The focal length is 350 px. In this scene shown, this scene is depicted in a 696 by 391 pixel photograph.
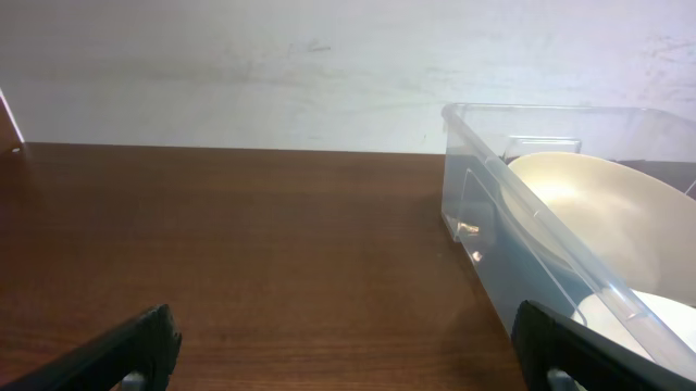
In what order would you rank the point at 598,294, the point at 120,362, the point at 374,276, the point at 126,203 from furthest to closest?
the point at 126,203, the point at 374,276, the point at 598,294, the point at 120,362

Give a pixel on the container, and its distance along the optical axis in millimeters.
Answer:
(491, 206), 311 millimeters

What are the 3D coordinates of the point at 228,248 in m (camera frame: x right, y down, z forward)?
(-0.132, 0.057, 0.387)

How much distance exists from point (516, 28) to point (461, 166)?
30.5 centimetres

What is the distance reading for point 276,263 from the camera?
369mm

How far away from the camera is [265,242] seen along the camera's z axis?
0.40 meters

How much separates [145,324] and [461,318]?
0.29 metres

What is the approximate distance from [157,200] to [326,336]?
31.2cm

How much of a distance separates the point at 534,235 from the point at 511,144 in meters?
0.23

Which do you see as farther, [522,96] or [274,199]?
[522,96]

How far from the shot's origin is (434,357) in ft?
0.92

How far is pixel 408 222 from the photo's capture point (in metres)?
0.44

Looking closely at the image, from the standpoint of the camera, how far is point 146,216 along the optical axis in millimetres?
432

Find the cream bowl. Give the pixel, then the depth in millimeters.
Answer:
(609, 217), 388 millimeters

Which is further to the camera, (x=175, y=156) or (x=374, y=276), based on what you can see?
(x=175, y=156)

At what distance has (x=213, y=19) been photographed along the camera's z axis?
1.708ft

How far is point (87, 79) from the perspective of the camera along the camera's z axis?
1.845ft

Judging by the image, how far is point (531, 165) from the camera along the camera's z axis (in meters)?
0.40

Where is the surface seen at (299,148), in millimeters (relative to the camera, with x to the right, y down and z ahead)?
(-88, -85, 625)
